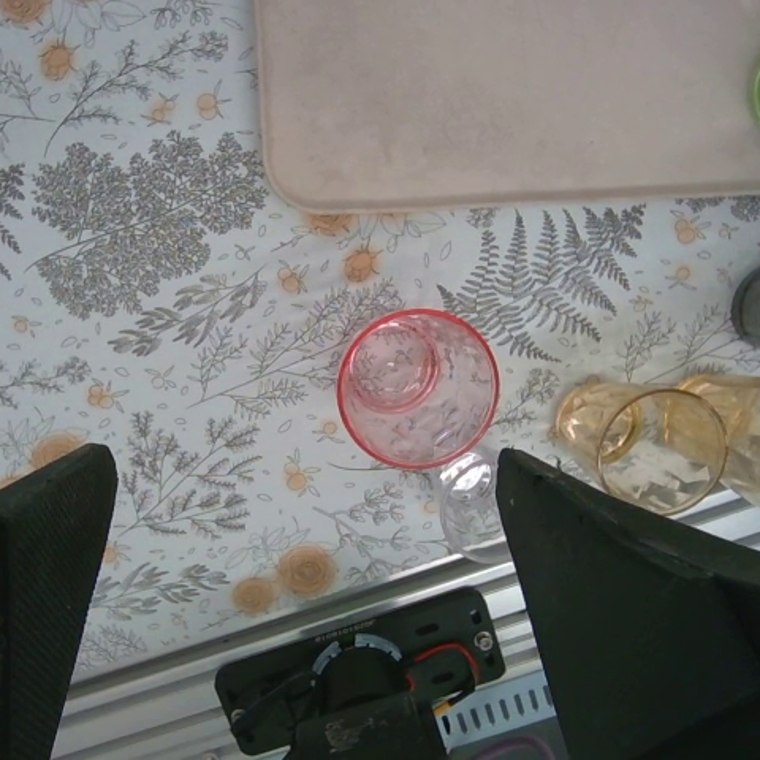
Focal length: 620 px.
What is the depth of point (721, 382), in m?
0.38
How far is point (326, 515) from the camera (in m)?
0.42
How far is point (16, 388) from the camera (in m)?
0.41
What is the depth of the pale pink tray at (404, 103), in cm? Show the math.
Actual span ≈ 30.1 cm
Edges: (262, 106), (748, 106)
Span in the image = 748 − 262 = 486 px
Distance from the camera = focal length × actual span / span in the image = 620 × 30.1 / 486 = 38.4 cm
